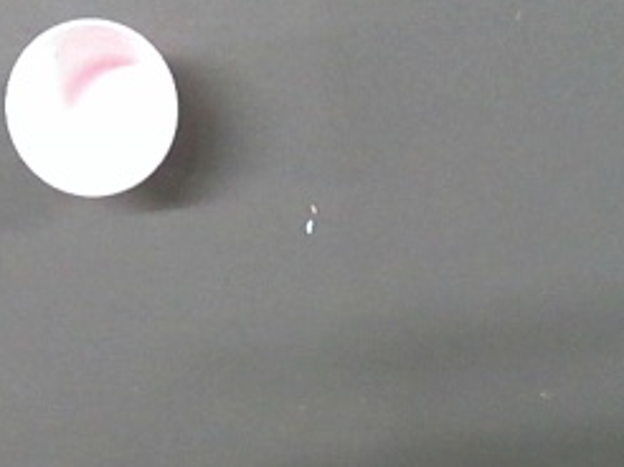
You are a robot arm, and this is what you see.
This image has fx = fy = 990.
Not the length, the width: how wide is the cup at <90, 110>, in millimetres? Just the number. 78
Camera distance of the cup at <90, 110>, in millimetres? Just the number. 476
